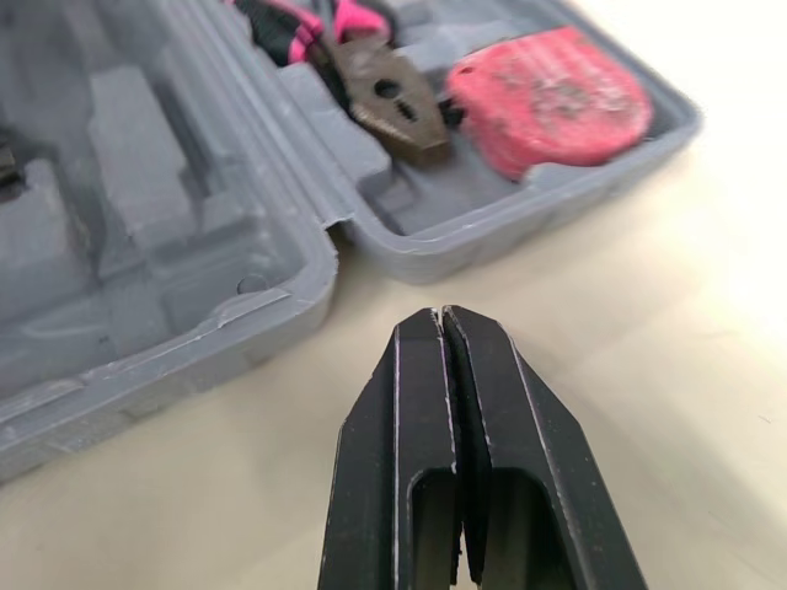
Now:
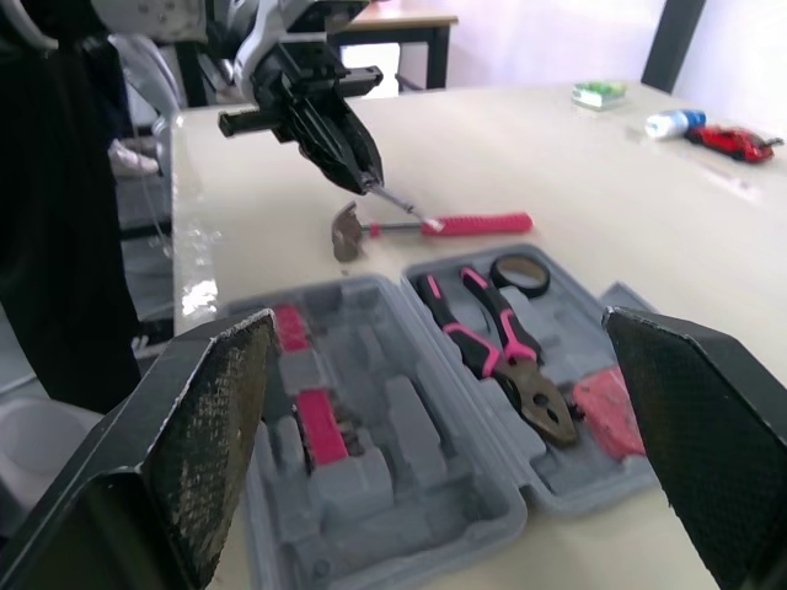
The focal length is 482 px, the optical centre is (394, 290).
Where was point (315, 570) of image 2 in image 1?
out of view
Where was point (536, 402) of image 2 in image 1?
[380, 94]
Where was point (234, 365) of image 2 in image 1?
out of view
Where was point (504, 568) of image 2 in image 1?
[302, 372]
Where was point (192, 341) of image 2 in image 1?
on the gripper
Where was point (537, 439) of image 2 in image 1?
[376, 150]
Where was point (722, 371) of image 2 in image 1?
on the gripper
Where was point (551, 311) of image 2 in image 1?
out of view
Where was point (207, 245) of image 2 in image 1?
out of view
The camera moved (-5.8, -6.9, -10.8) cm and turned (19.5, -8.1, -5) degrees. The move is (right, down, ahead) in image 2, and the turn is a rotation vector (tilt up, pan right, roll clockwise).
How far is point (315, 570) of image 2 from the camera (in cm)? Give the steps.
Same point in image 1: out of view, so can't triangulate
Depth by eye ≈ 20.1 cm
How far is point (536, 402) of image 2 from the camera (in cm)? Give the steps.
Same point in image 1: (380, 94)
Lens distortion: small
Corrected for the turn = (380, 94) rotated by (-19.5, 8.1, 5) degrees = (457, 270)
Disparity in y = 270 - 402 = -132 px
Pixels from centre = 270 - 290 = -20 px
Depth = (focal length * move down - pixels from centre * move ahead) / disparity = (482 * (-6.9) - (-20) * (-10.8)) / (-132) = (-3325.8 - 216) / (-132) = -3541.8 / (-132) = 26.8 cm
